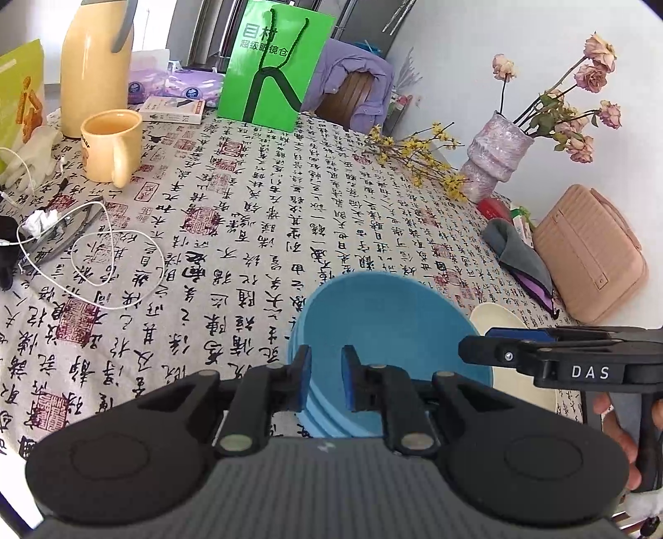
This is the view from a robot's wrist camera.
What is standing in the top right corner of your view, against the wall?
It is a textured, pale pinkish vase holding dried-looking pink flowers.

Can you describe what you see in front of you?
I see a table with a cloth covered in Chinese characters, holding stacked blue bowls, a yellow mug and thermos, a green paper bag, a white cable, flowers and a pink case, with another gripper held by a hand on the right.

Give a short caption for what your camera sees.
Cluttered table with a calligraphy-print tablecloth

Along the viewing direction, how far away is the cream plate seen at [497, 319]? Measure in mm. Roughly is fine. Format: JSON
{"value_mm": 396}

